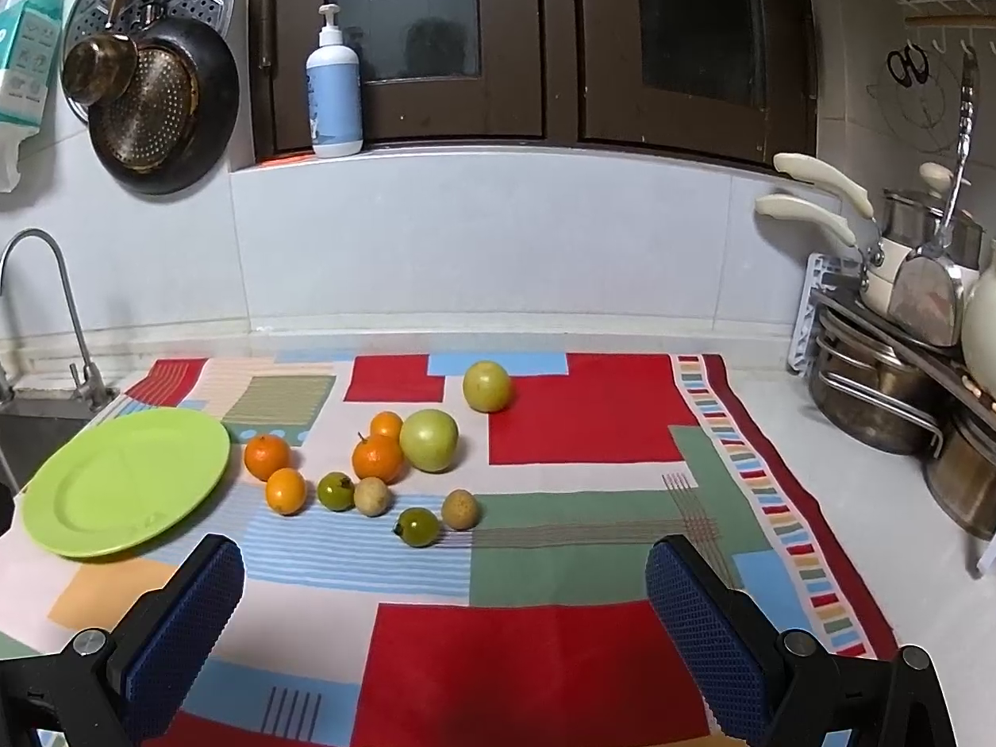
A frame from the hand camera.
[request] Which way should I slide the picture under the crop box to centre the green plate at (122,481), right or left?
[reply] right
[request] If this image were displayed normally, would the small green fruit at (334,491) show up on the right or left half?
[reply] left
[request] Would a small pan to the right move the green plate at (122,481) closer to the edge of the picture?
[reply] yes
